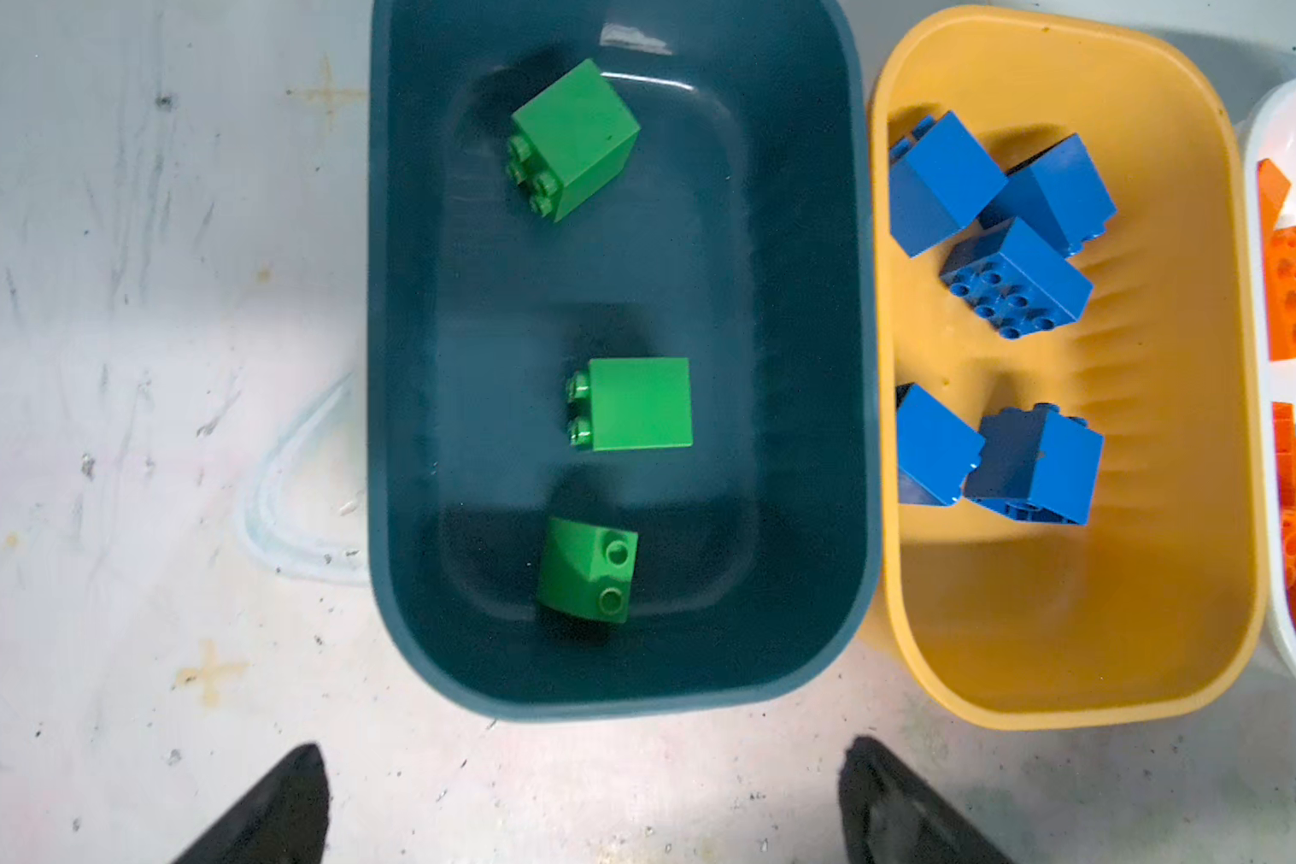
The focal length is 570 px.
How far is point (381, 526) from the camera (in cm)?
16.5
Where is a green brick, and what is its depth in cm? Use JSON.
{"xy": [571, 142], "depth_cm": 21.5}
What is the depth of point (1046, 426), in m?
0.244
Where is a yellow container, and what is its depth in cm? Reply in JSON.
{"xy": [1050, 626], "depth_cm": 26.6}
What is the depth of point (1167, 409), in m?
0.246
